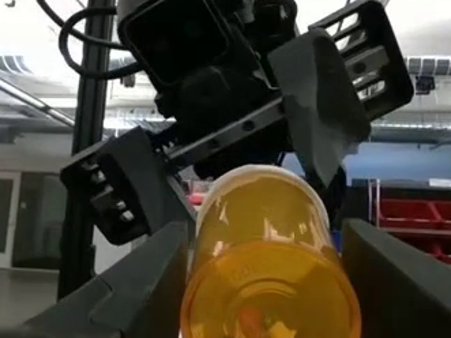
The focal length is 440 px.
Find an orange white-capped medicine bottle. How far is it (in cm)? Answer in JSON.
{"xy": [270, 310], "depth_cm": 9.1}
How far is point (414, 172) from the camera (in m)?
4.916
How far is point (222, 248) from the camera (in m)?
0.095
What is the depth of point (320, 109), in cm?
17.8
